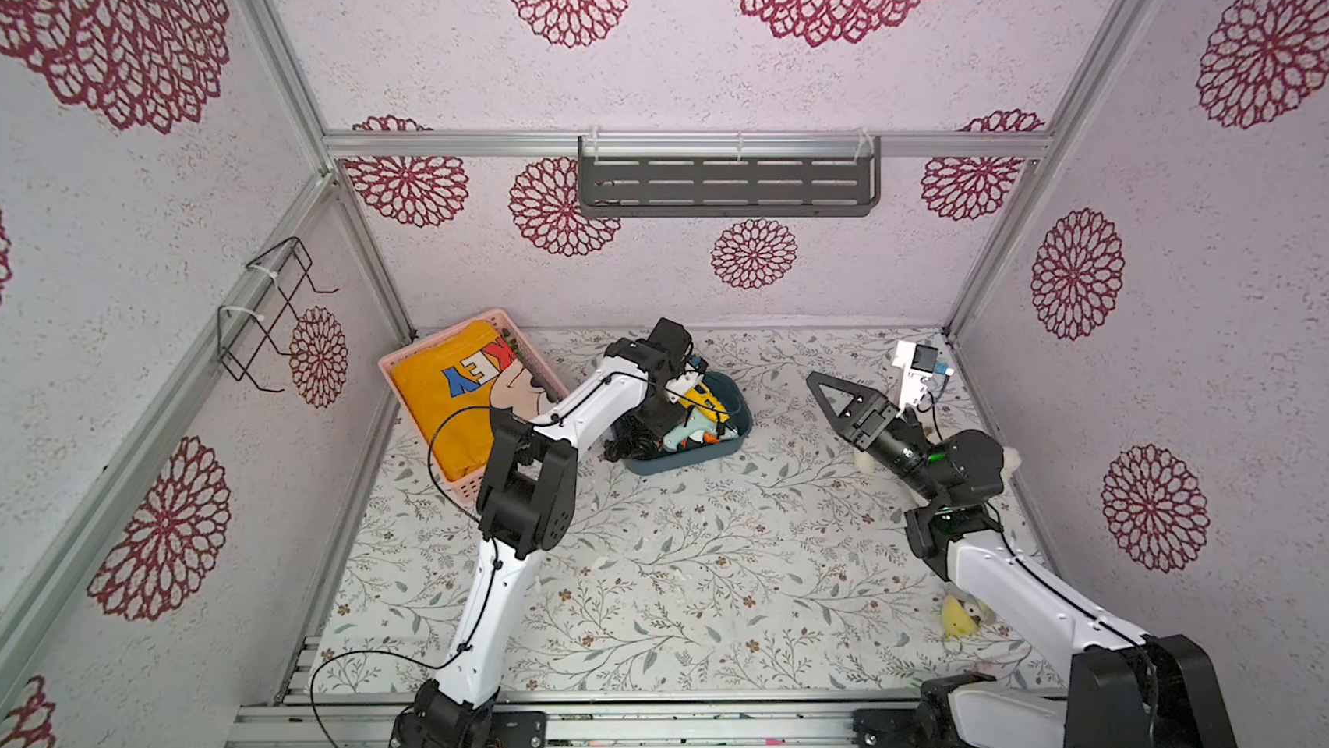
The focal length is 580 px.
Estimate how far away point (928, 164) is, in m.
1.010
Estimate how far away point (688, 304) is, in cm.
124.4
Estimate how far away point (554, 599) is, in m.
0.881
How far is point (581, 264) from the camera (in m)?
1.164
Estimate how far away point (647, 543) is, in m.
0.934
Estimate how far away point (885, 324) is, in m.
1.279
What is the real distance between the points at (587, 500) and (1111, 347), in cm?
84.9
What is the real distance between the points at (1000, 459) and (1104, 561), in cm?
47.3
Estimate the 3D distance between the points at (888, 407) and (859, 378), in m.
0.534
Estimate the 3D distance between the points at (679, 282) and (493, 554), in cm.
73.3
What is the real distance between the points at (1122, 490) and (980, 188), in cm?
55.5
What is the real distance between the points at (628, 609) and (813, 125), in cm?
82.3
